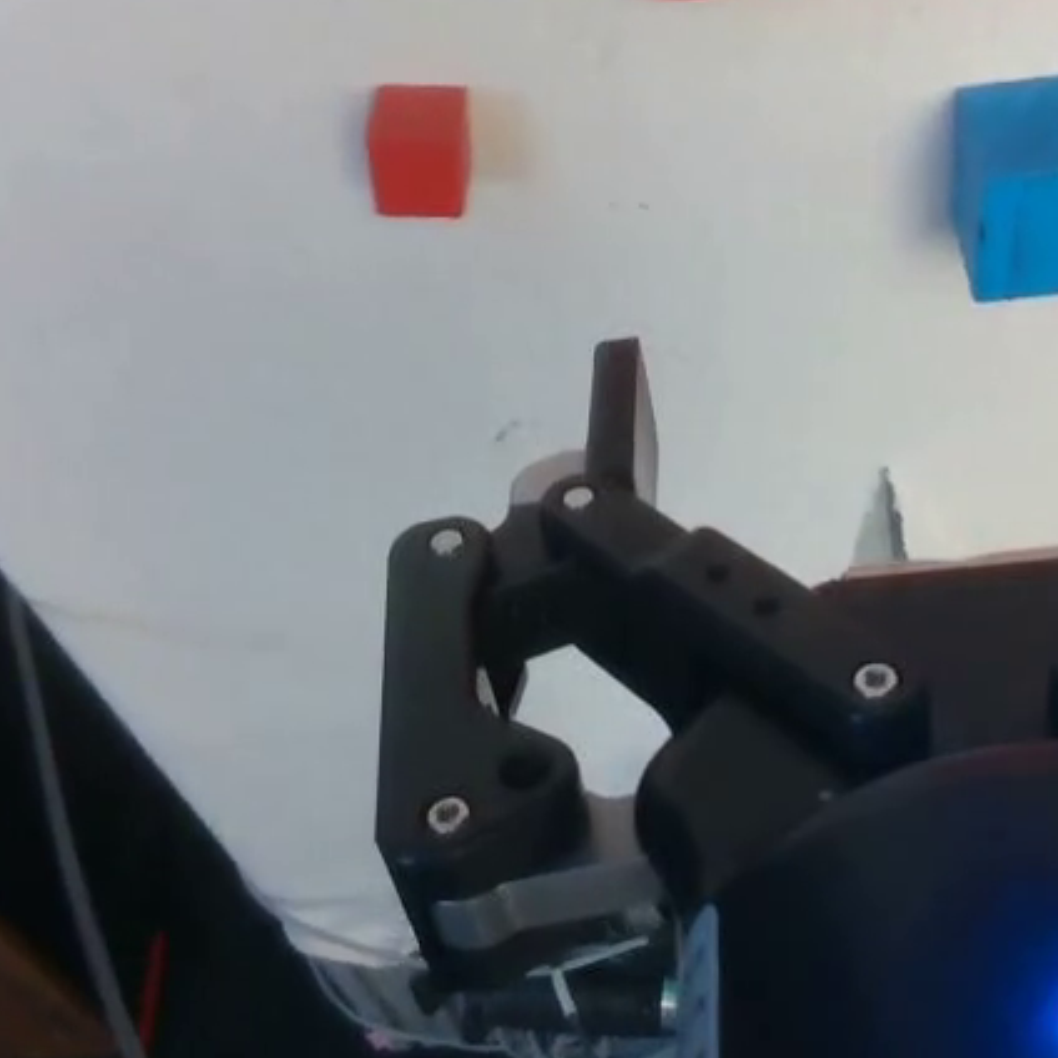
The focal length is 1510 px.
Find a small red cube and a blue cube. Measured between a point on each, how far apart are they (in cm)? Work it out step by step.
Small red cube: pixel (420, 145), depth ~ 46.2 cm
Blue cube: pixel (1046, 148), depth ~ 46.0 cm
Gap across the image ~ 18.9 cm
Depth gap = 46.2 - 46.0 = 0.2 cm
Distance = sqrt(gap across the image**2 + depth gap**2) = sqrt(18.9**2 + 0.2**2) = 18.9 cm
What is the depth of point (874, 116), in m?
0.492
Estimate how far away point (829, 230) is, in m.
0.525
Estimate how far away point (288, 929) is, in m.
0.888
